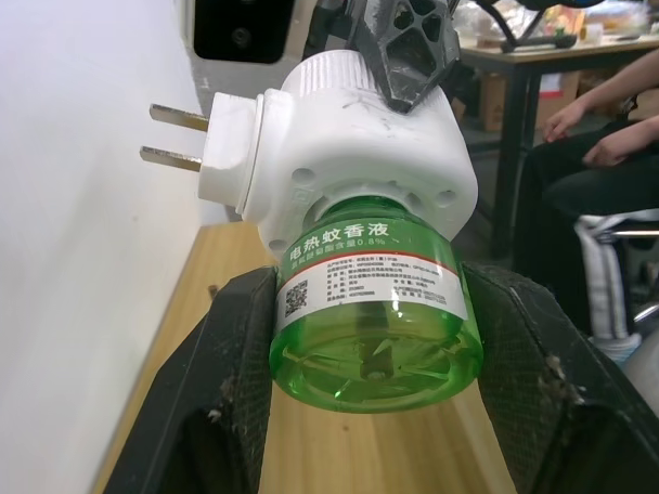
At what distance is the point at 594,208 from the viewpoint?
89.5 cm

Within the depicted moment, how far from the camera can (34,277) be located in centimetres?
24.1

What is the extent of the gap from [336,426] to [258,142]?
0.24 meters

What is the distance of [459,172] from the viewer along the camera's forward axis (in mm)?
96

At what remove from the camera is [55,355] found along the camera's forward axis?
25.1 centimetres

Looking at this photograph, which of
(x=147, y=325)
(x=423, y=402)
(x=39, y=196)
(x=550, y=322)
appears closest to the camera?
(x=550, y=322)

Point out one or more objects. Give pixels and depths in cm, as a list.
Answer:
- bottle [371,330]: 6.9 cm

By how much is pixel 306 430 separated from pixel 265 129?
0.807 ft

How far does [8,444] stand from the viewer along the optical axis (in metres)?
0.21

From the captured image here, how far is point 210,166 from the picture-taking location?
9.1 cm

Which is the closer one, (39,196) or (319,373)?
(319,373)

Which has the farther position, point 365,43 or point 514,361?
point 365,43

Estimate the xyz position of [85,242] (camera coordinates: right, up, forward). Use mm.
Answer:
(-168, 3, 296)

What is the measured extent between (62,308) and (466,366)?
0.865 feet

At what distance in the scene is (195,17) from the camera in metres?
0.15

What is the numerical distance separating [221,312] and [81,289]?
259 millimetres

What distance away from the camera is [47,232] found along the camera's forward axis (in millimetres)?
258

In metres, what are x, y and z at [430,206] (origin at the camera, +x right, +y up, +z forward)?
(0.024, 0.010, 0.103)
